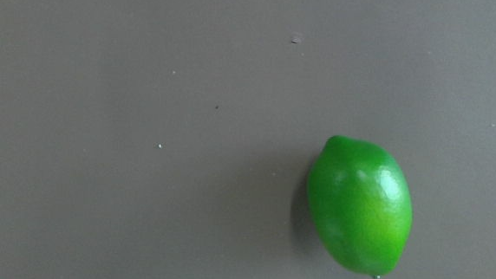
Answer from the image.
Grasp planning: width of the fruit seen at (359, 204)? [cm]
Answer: 5.5cm
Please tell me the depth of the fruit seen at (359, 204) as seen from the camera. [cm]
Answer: 19.2cm
